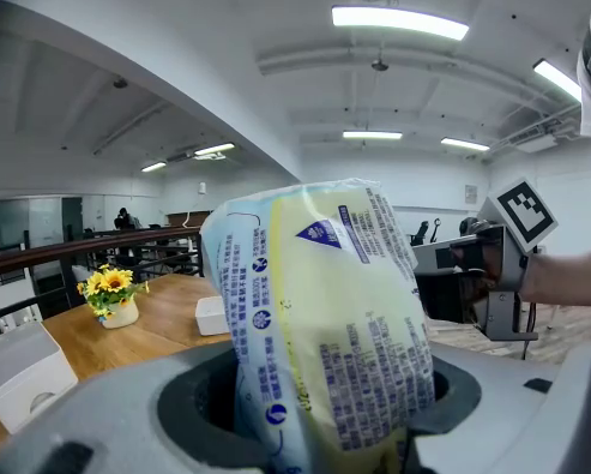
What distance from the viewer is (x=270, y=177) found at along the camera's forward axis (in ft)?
17.802

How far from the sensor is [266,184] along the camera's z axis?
5470 mm

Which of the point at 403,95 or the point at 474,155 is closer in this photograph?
the point at 403,95

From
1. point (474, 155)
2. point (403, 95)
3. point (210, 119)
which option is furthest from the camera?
point (474, 155)

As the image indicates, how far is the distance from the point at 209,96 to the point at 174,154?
189.67 inches

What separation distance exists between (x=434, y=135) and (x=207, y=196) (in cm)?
693.8

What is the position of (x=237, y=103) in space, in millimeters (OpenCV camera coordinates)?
(-751, -1647, 1981)

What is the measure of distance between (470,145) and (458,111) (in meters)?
0.804

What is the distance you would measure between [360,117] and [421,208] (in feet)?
9.624

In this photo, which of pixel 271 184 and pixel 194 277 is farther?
pixel 271 184

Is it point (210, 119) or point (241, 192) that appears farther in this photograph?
point (241, 192)

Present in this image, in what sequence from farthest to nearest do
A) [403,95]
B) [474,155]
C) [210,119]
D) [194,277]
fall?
[474,155] → [403,95] → [210,119] → [194,277]

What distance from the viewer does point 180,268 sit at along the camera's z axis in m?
2.924

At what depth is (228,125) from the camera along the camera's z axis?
1867 mm

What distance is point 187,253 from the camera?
1.545 metres

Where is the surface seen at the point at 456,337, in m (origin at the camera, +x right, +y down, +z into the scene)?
(1.505, 0.958, 1.165)

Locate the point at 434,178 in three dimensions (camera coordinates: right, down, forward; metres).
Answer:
(3.867, -1.753, 4.136)

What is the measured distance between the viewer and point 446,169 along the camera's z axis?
4.013 m

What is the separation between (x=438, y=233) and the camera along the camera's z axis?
423.8 cm

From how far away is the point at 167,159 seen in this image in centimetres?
462.2

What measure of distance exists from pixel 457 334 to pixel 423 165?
4695 millimetres

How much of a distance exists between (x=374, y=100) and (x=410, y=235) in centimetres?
334.2

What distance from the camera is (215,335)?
1.452 feet
